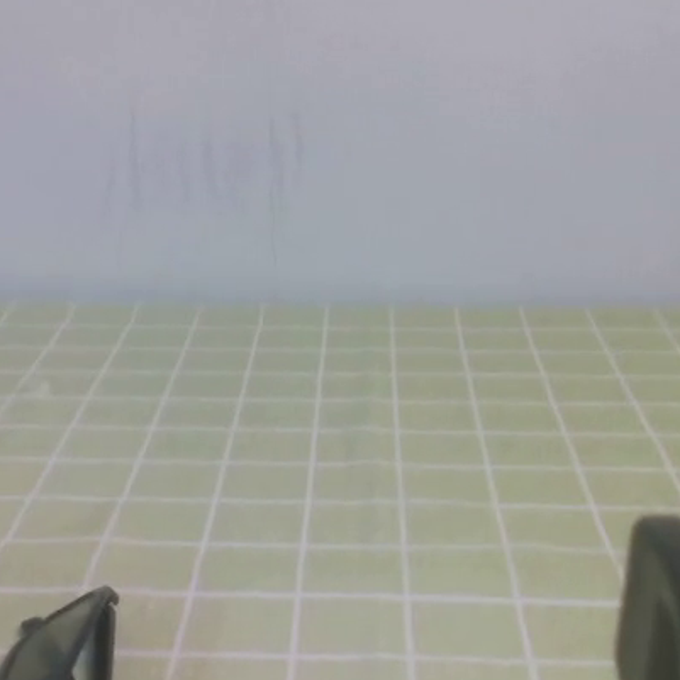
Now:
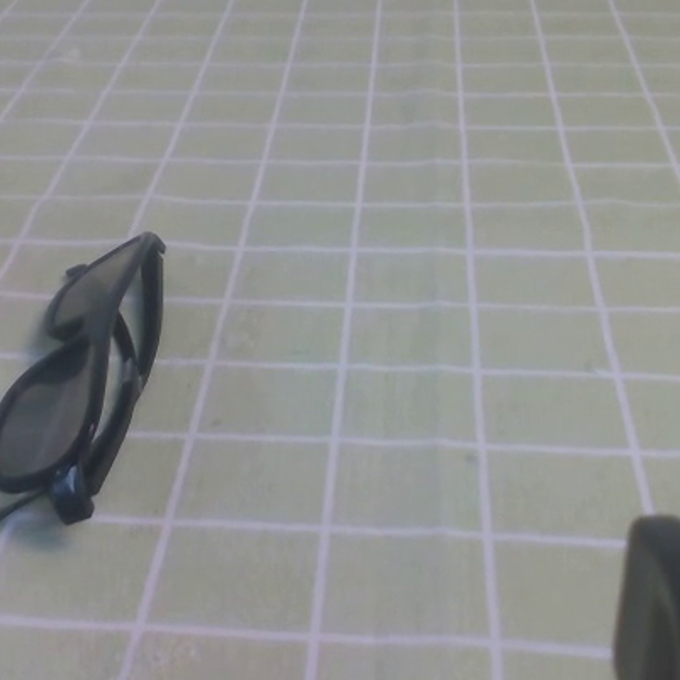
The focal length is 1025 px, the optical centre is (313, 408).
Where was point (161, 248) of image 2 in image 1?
[115, 599]
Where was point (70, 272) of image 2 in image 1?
[25, 624]
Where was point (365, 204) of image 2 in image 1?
[309, 545]
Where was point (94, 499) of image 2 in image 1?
out of view
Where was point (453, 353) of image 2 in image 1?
out of view
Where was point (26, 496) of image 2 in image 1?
out of view
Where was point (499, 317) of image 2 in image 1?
[435, 670]
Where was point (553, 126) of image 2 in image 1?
[481, 464]
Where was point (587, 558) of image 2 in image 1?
out of view
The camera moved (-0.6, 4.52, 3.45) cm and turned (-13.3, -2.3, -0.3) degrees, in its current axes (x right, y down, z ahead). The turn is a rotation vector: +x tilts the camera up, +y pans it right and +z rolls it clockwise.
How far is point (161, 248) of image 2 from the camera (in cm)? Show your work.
In image 1: (115, 599)
Lens distortion: small
Corrected for the turn = (115, 599) rotated by (13.3, 2.3, 0.3) degrees = (160, 357)
Disparity in y = 357 - 248 = 109 px
Pixels from centre = 357 - 408 = -51 px
Depth = (focal length · move down - pixels from centre · move ahead) / disparity = (1025 · 4.52 - (-51) · 3.45) / 109 = (4633 - (-175.95)) / 109 = 4808.95 / 109 = 44.1 cm
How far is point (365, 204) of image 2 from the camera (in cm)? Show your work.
In image 1: (309, 545)
Lens distortion: small
Corrected for the turn = (309, 545) rotated by (13.3, 2.3, 0.3) degrees = (350, 306)
Disparity in y = 306 - 204 = 102 px
Pixels from centre = 306 - 408 = -102 px
Depth = (focal length · move down - pixels from centre · move ahead) / disparity = (1025 · 4.52 - (-102) · 3.45) / 102 = (4633 - (-351.9)) / 102 = 4984.9 / 102 = 48.9 cm
